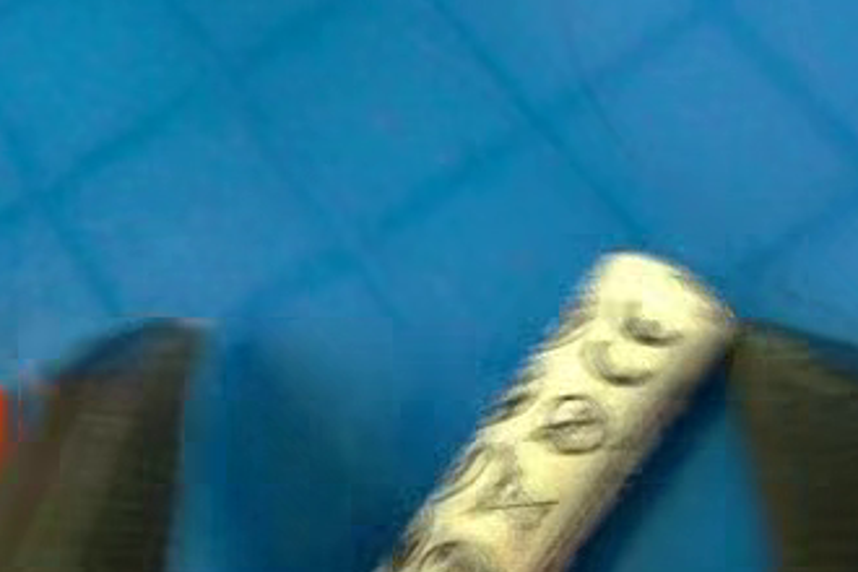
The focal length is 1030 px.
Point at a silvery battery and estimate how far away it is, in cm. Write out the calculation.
Location: (640, 334)
Endpoints: (468, 448), (586, 534)
Span in pixels = sqrt((586 - 468)**2 + (534 - 448)**2) = 146 px
True span ~ 1.3 cm
Distance = focal length * true span / span in pixels = 1030 * 1.3 / 146 = 9.2 cm
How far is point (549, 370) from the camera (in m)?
0.098
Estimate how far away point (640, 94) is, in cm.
11.8
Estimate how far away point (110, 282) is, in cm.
12.0
